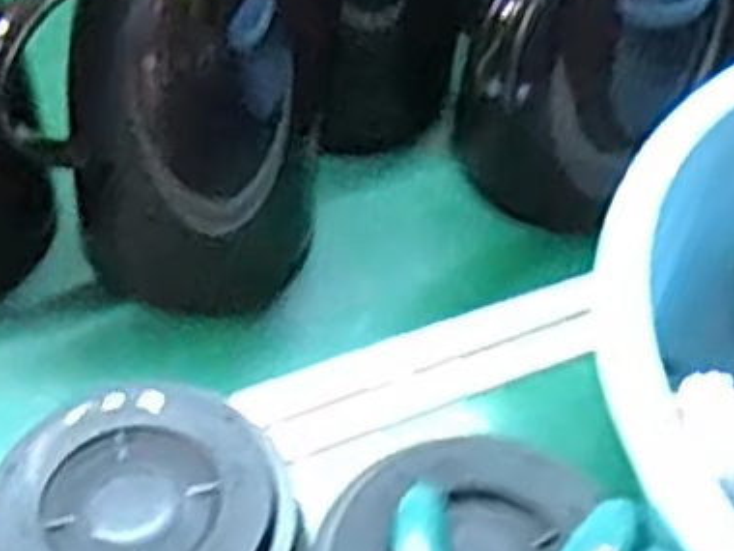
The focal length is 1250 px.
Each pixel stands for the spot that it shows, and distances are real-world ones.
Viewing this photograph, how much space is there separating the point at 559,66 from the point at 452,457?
247mm

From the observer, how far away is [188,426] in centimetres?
48.5

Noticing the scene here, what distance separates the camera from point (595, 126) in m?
0.66

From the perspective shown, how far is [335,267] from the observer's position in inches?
27.26

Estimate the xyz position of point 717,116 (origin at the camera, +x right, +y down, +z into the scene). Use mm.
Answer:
(151, -68, 575)

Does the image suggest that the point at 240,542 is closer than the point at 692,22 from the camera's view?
Yes

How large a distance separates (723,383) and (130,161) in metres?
0.29

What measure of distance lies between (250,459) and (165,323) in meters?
0.21

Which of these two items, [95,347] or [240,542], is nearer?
[240,542]

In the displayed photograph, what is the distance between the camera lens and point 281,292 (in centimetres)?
68.6

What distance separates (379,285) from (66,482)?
26.1 centimetres

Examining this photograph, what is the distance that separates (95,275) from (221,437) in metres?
0.21

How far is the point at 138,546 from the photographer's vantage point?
46.0 cm

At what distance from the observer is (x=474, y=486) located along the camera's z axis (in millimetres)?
480

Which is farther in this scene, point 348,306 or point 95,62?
point 348,306

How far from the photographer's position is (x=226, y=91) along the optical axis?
59.0 centimetres

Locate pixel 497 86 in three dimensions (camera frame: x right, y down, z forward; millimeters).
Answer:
(60, -89, 607)

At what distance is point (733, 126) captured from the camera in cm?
59.1

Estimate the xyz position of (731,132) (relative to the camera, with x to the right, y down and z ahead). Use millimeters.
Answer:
(163, -64, 597)

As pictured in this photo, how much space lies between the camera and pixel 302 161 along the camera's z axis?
647mm

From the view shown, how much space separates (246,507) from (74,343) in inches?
9.21

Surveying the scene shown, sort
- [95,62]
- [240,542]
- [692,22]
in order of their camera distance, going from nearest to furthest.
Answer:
1. [240,542]
2. [95,62]
3. [692,22]

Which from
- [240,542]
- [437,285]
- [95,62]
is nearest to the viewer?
[240,542]
